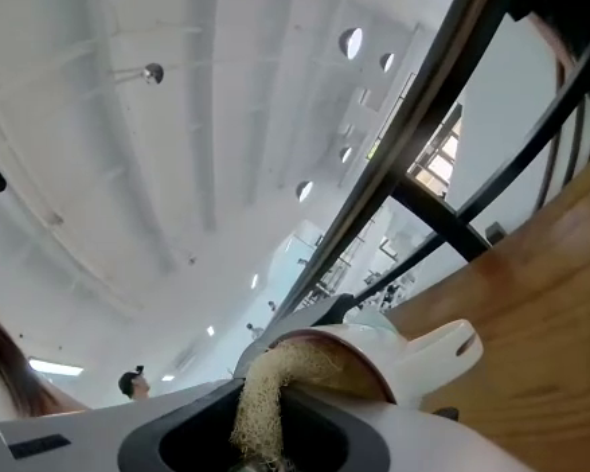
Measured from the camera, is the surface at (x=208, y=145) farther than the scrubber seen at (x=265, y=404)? yes
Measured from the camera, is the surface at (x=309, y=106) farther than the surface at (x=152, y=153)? yes
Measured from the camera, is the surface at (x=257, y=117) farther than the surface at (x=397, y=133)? yes
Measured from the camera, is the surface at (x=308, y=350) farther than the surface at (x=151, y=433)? yes
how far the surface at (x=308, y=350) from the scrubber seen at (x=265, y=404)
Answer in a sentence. I get 0.04 m.
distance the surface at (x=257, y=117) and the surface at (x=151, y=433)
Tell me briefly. 4.35 m or so.
